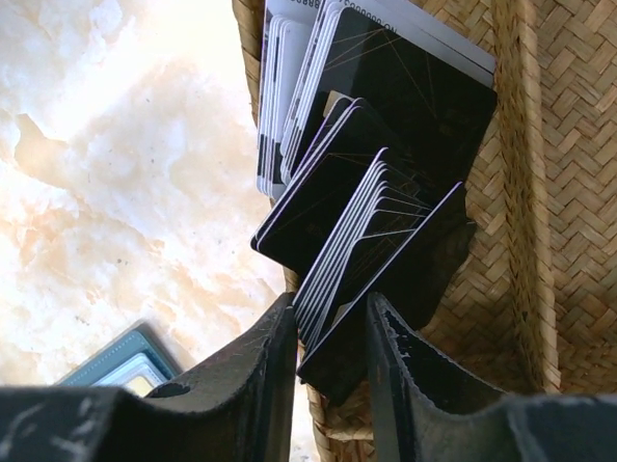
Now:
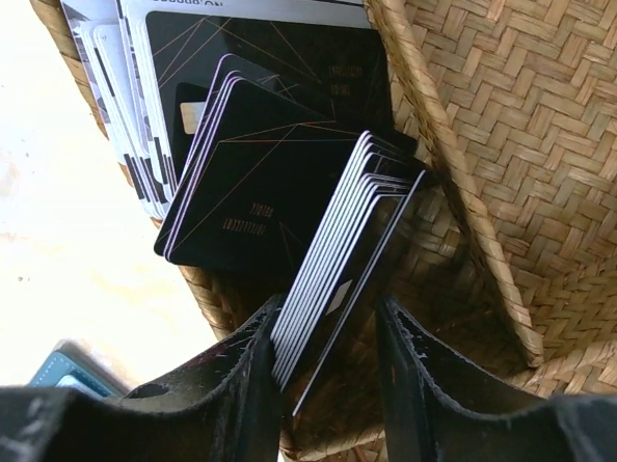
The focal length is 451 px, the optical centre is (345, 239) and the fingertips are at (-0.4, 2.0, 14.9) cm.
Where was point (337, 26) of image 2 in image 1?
[470, 77]
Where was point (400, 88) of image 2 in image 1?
[499, 145]
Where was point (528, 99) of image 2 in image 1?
[607, 187]
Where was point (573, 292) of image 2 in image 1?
[594, 365]
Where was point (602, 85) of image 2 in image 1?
out of view
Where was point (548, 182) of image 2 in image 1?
[602, 264]
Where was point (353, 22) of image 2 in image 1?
[482, 81]
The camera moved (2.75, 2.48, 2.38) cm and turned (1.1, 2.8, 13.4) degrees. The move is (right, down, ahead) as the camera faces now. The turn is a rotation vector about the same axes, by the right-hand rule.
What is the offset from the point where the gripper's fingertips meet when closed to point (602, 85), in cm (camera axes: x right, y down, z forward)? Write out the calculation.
In image 1: out of view, so can't triangulate
Depth ≈ 16.4 cm
Right of the camera ≈ 9.5 cm
Down from the camera ≈ -5.7 cm
Offset = (right, down, depth) - fingertips = (9.5, -5.7, 16.4) - (-0.4, 2.0, 14.9) = (9.9, -7.7, 1.5) cm
Between the fingers? no
